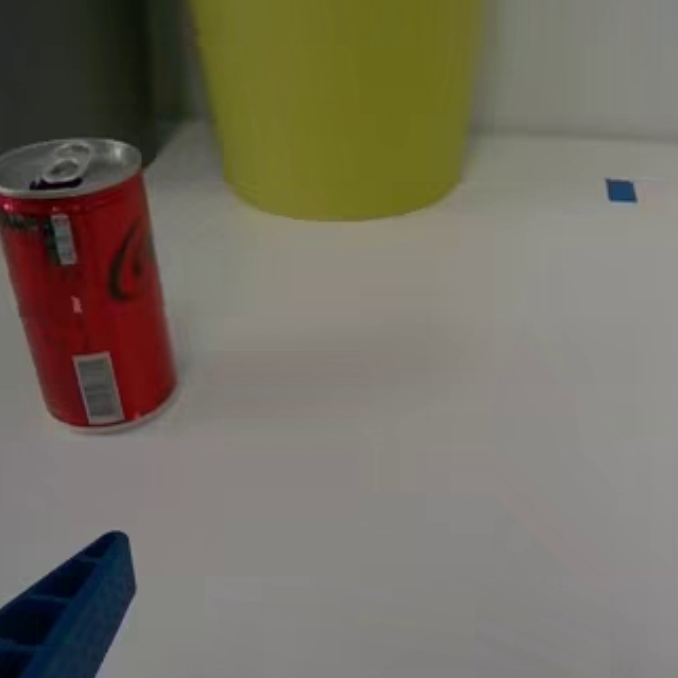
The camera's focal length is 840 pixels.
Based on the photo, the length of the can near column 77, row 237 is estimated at 0.110 m.
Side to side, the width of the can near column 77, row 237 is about 0.049 m.
